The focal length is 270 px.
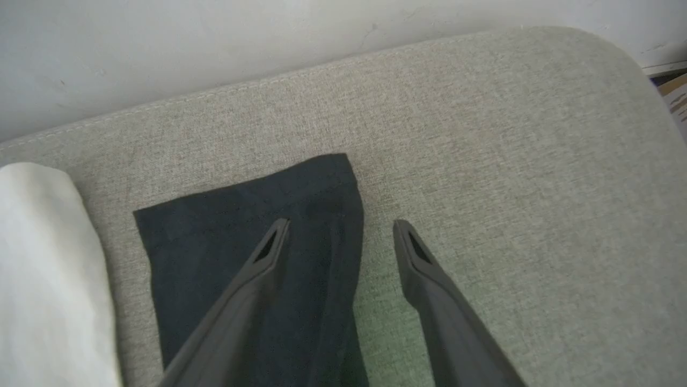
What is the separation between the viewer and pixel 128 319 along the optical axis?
0.13 meters

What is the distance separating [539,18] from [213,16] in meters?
0.30

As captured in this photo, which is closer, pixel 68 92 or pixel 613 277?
pixel 613 277

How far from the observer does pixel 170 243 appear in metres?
0.14

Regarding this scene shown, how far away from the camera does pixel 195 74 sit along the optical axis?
0.755 feet

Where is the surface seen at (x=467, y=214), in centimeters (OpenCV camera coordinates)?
(6.8, 1.2, 14.2)

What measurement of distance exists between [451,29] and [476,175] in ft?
0.57

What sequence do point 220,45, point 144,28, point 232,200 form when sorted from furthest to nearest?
point 220,45
point 144,28
point 232,200

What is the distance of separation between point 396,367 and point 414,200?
0.267 ft

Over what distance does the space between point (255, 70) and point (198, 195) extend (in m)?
0.15

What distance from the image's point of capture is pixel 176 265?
13.3 centimetres

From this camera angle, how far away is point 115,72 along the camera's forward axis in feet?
0.67

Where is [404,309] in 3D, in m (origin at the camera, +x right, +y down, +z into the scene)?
(0.031, 0.057, 0.128)

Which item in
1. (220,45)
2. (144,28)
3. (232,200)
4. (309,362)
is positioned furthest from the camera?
(220,45)

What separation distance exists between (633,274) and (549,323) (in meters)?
0.06

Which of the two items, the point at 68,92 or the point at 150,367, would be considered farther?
the point at 68,92

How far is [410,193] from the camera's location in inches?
5.83

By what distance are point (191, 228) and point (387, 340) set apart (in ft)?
0.38

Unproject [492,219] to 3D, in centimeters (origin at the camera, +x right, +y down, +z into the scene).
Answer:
(8.2, 1.4, 14.2)

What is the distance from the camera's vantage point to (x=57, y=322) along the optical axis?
0.383 feet

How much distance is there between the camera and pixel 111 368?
11.4 cm

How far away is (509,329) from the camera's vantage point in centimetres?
12.7

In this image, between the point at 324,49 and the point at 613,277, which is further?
the point at 324,49
